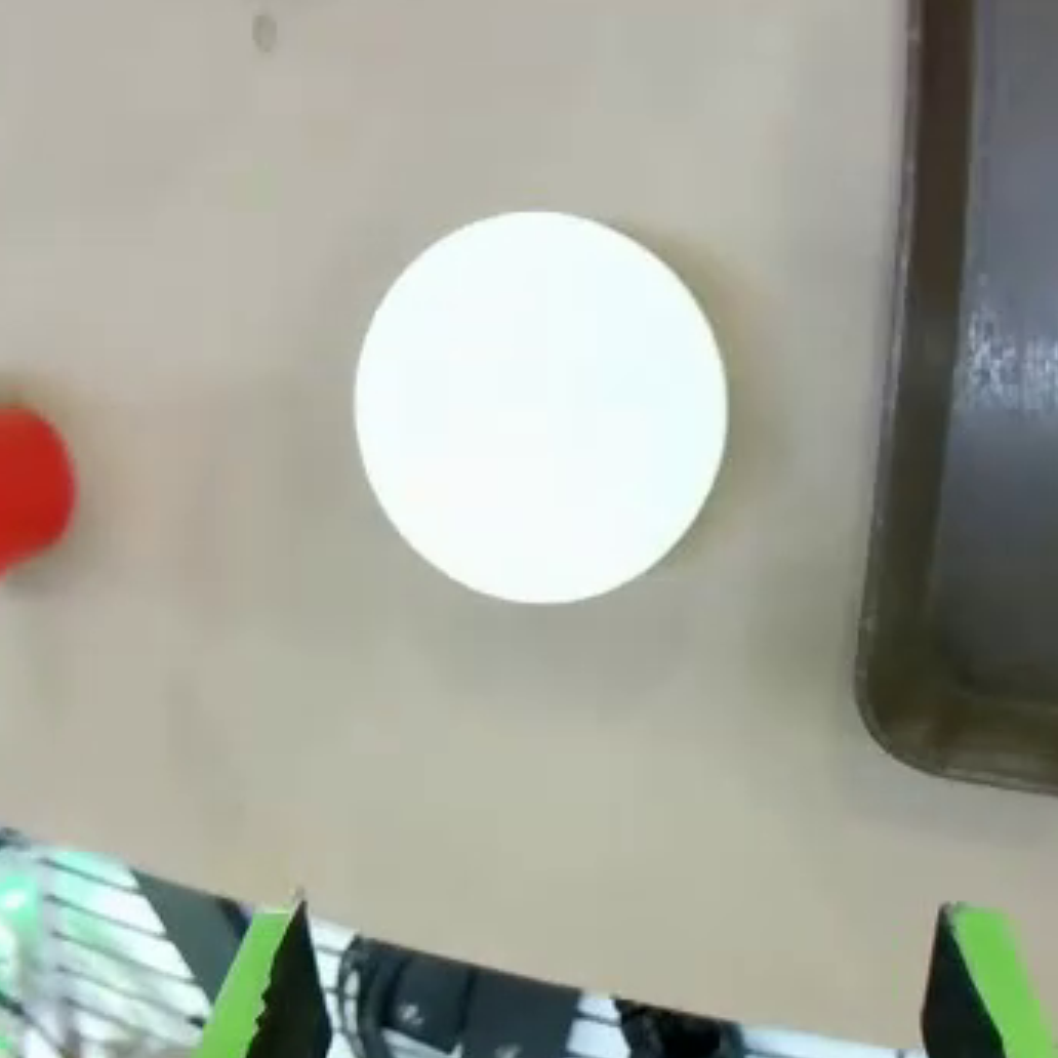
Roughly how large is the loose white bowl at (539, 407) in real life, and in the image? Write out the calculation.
True span ≈ 11.2 cm
Opposite edges: (541, 213), (541, 601)
Apparent span = 601 - 213 = 388 px
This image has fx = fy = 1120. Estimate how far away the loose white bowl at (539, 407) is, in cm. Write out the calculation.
Distance = focal length × true span / apparent span = 1120 × 11.2 / 388 = 32.3 cm
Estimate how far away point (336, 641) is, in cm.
41.4
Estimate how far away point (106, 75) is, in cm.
38.4
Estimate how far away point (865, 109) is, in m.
0.31
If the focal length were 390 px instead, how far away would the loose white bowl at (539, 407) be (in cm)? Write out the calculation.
Distance = focal length × true span / apparent span = 390 × 11.2 / 388 = 11.3 cm
